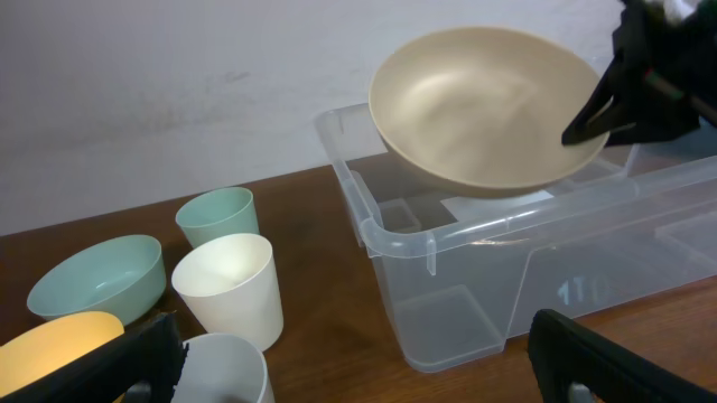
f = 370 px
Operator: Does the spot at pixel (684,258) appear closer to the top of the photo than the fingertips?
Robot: Yes
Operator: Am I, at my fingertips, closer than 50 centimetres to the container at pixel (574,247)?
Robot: Yes
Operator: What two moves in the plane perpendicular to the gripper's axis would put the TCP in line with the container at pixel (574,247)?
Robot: Right by 13.7 centimetres / down by 5.5 centimetres
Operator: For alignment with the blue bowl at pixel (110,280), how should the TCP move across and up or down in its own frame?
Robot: Left by 28.7 centimetres / down by 19.2 centimetres
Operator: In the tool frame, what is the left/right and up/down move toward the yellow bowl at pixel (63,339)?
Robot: Left by 24.9 centimetres / down by 16.5 centimetres
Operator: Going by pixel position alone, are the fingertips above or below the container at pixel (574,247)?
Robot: Below
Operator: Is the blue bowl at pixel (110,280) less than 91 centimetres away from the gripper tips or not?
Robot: Yes
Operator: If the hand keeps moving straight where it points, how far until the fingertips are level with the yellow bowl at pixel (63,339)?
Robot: Approximately 15.0 centimetres
